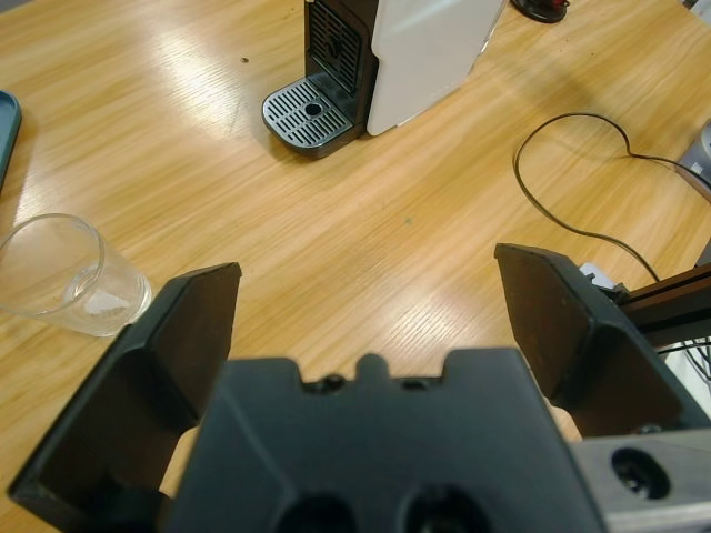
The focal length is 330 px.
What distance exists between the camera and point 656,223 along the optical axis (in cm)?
42.1

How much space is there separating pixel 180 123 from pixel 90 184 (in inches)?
4.32

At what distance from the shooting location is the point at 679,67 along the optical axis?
562 mm

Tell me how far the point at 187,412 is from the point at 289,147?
317 millimetres

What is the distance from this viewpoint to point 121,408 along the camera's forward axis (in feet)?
0.229

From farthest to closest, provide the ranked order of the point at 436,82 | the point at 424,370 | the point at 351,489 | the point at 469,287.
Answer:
the point at 436,82
the point at 469,287
the point at 424,370
the point at 351,489

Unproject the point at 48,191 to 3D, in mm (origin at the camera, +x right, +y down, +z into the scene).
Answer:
(-299, -92, 307)

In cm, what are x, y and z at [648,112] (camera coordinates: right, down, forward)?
(44.0, -27.1, 49.7)

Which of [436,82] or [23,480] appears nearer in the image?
[23,480]

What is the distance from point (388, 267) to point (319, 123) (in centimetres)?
17.3

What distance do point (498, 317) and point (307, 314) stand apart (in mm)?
197

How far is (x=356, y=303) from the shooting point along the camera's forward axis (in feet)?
1.059

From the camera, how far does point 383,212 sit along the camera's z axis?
1.188 feet

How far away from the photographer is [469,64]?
409 mm

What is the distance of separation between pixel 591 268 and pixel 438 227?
18.1 centimetres

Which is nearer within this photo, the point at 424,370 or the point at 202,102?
the point at 424,370

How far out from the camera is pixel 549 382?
3.52 inches

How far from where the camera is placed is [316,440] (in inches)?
1.87

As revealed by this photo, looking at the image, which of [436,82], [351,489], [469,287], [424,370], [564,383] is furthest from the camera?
[436,82]

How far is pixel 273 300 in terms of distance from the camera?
31.0 cm

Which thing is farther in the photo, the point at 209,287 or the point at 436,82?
the point at 436,82

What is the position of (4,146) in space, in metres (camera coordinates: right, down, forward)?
(-0.348, -0.138, 0.305)

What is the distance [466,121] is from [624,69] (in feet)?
1.131
